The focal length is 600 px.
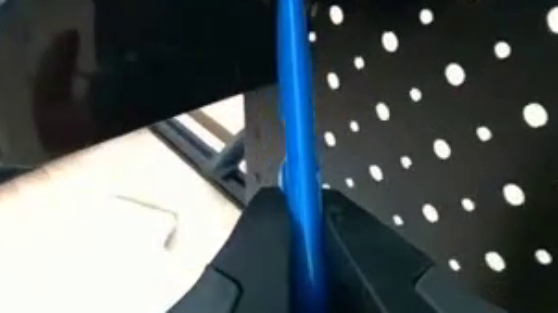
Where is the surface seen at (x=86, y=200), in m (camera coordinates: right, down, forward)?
(-0.170, 0.039, 0.523)

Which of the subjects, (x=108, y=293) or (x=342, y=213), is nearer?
(x=342, y=213)

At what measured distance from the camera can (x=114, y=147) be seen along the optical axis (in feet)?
1.913

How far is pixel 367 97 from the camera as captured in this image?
193 millimetres

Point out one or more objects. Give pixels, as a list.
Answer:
- thin blue tool shaft [293,132]

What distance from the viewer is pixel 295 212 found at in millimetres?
95

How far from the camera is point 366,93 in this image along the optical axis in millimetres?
193

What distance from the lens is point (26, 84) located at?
13.2 cm

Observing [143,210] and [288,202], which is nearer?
[288,202]

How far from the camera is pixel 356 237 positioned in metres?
0.085

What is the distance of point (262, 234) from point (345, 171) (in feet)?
0.425

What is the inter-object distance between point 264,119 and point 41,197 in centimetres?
35.1

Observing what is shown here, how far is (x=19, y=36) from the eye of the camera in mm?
124

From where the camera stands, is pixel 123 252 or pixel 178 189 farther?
pixel 178 189

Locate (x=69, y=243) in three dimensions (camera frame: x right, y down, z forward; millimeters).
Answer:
(-162, 67, 460)

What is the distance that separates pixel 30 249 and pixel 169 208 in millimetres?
115

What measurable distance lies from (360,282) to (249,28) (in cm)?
9.8

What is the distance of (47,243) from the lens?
0.460 meters
